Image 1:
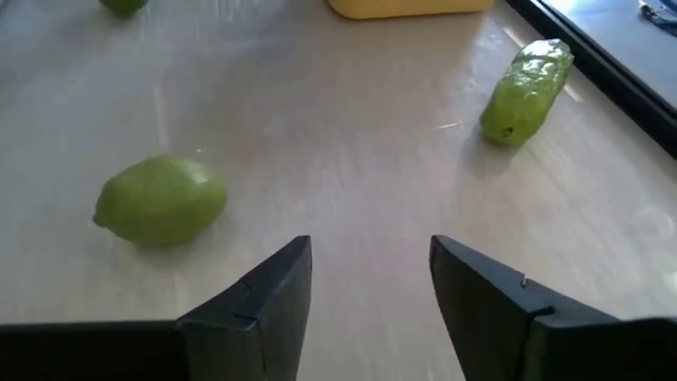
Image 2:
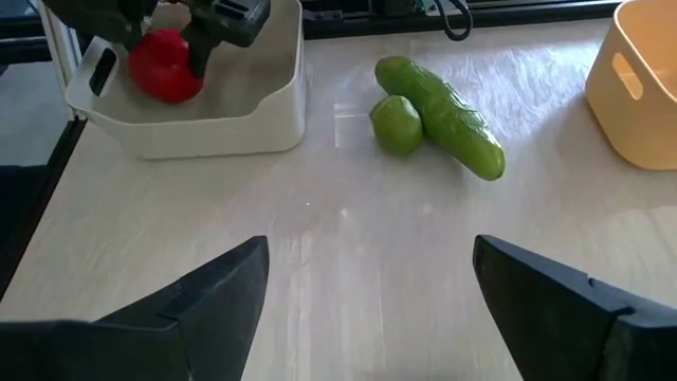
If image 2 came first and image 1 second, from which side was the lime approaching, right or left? right
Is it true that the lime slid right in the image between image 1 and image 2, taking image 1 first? yes
